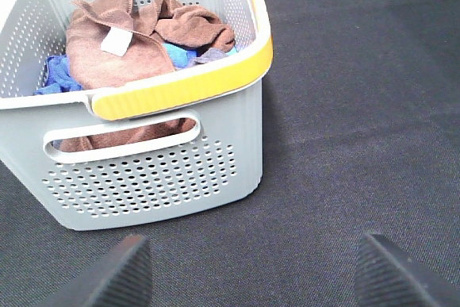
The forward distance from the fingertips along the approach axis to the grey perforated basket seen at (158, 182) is 0.239 meters.
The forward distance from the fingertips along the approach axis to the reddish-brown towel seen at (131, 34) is 0.389 meters.
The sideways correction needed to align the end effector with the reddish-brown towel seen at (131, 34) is 0.138 meters to the left.
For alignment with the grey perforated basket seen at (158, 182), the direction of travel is left.
